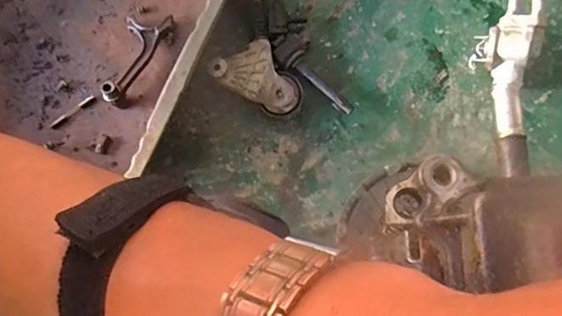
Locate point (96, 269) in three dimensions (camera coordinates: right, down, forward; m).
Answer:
(-0.059, 0.036, 0.151)

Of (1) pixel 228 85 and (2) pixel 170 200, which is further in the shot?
(1) pixel 228 85

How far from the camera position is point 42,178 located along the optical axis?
18.3 centimetres

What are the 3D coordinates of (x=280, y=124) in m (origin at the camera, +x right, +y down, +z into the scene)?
(-0.001, -0.051, 0.722)

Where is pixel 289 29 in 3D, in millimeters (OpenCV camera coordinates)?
(14, -200, 734)

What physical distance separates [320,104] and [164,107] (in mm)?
236

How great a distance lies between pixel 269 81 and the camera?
2.285ft

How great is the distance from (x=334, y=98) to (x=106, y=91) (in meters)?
0.328

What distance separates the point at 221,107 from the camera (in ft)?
2.358

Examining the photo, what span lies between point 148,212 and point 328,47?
623 mm

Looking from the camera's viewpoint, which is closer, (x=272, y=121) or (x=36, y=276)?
(x=36, y=276)

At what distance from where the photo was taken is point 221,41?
719mm

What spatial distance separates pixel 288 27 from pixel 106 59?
0.284 meters

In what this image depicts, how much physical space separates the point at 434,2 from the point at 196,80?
1.335ft

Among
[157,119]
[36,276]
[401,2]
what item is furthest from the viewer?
[401,2]

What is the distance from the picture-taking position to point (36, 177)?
0.183 m

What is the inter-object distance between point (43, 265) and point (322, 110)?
590 millimetres

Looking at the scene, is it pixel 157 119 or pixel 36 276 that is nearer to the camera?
pixel 36 276

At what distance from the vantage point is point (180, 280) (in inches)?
5.88

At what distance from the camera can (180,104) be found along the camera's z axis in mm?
719

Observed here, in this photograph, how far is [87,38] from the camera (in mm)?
730

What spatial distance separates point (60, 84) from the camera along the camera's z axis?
71.6cm

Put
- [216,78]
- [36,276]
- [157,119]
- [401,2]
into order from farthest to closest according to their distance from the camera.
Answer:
[401,2], [216,78], [157,119], [36,276]
